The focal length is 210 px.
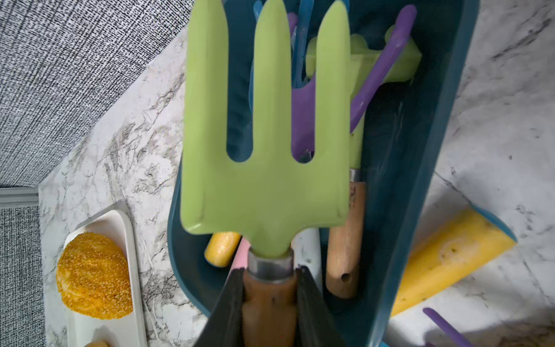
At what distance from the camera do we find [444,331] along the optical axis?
0.136 metres

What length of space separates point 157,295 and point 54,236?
0.385 meters

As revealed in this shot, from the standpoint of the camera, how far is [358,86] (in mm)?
139

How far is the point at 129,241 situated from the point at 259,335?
0.317m

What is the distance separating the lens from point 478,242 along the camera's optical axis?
123 mm

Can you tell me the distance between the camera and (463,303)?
144 mm

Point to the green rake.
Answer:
(265, 175)

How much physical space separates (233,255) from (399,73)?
187mm

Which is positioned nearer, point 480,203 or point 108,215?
point 480,203

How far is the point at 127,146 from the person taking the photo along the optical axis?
33.8 centimetres

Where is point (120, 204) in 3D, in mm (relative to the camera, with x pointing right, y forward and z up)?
(-260, 336, -47)

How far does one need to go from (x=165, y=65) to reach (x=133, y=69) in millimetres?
51

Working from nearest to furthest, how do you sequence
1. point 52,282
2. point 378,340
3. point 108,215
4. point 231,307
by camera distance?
point 231,307
point 378,340
point 108,215
point 52,282

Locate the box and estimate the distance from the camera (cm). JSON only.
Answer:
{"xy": [436, 144], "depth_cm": 10.1}

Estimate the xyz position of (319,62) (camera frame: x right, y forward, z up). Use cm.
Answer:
(1.8, 8.8, 4.4)

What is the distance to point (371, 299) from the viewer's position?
125 mm

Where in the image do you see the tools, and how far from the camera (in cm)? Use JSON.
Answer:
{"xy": [345, 234], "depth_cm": 15.2}

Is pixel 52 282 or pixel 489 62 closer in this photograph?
pixel 489 62

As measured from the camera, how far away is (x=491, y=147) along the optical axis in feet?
0.453

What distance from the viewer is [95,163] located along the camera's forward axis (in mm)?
384
